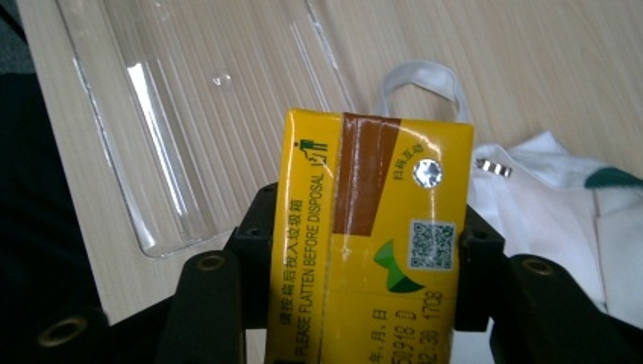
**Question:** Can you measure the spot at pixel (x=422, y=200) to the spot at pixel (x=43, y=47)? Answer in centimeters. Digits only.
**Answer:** 34

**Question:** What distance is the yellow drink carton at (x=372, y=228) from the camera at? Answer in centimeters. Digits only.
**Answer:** 7

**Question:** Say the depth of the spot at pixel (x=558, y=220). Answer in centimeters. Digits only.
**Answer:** 27

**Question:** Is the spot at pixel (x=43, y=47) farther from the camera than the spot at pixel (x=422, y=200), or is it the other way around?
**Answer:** spot at pixel (x=43, y=47)

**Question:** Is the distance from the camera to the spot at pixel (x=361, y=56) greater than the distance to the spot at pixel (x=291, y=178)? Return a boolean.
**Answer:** true

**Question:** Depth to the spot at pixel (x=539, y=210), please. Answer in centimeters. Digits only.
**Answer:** 27

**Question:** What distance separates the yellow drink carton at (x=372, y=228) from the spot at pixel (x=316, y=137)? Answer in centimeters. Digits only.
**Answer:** 2

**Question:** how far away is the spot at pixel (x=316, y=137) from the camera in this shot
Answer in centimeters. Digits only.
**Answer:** 7

